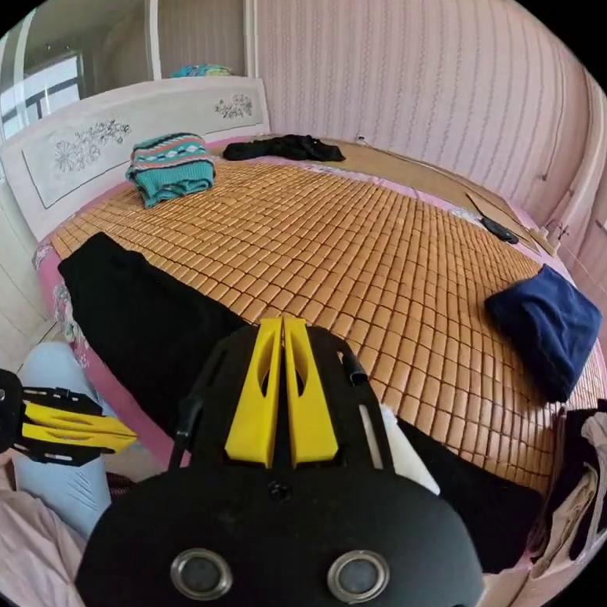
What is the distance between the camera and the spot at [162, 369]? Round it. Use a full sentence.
The z-distance from the camera to the spot at [162, 369] is 0.24m.

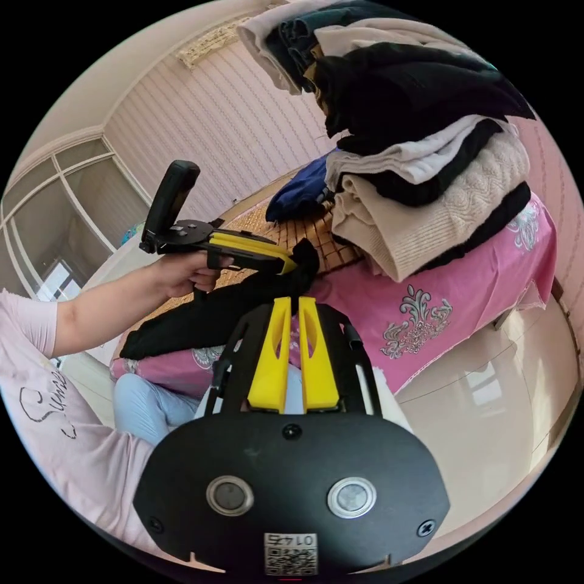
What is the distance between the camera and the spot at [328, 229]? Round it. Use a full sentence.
The z-distance from the camera to the spot at [328, 229] is 0.37m.

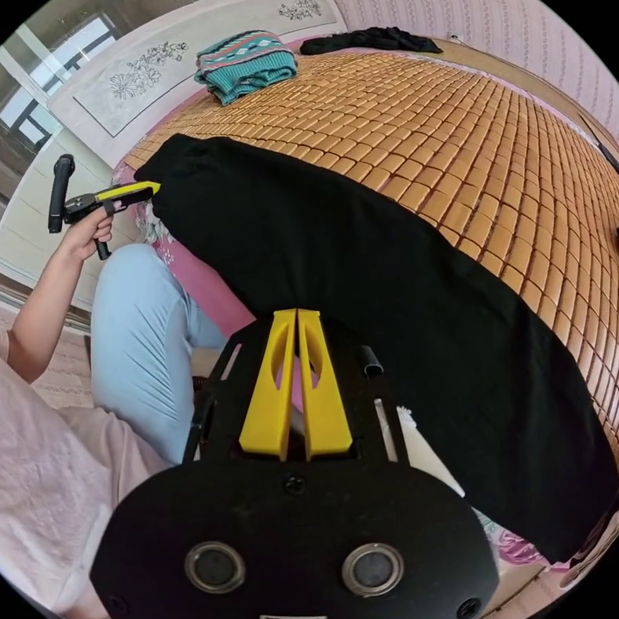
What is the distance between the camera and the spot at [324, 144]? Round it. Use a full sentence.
The z-distance from the camera to the spot at [324, 144] is 0.27m.

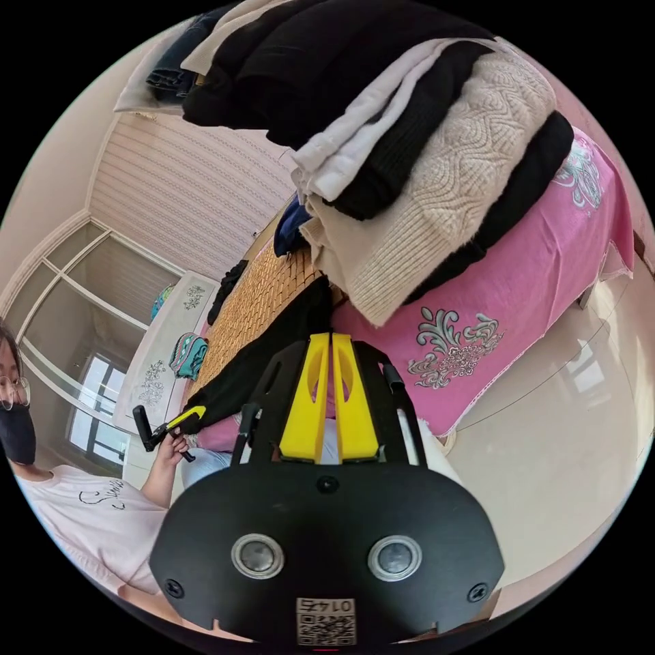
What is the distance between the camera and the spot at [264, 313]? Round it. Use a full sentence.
The z-distance from the camera to the spot at [264, 313] is 0.49m.

